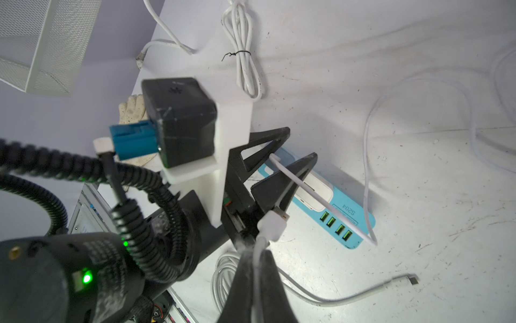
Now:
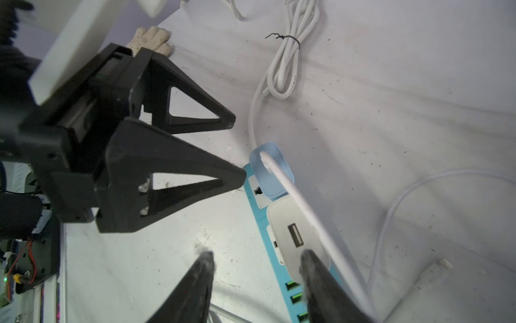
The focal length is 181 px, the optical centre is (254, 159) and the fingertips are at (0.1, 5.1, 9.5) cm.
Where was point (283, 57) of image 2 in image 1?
[243, 70]
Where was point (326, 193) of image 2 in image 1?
[320, 148]
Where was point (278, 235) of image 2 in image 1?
[300, 195]
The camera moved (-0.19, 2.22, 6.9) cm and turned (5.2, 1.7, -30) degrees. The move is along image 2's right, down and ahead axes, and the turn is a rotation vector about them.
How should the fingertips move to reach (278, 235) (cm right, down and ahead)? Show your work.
In image 1: (300, 195)
Lens distortion: small, but non-square pixels can throw off triangulation
Depth ≈ 12.8 cm
Right of the camera ≈ 1.7 cm
Down from the camera ≈ 5.0 cm
Offset = (right, down, depth) - fingertips = (1.7, 5.0, 12.8) - (0.1, 5.1, 9.5) = (1.6, -0.1, 3.3) cm
Would closing now pinch that exact spot? no
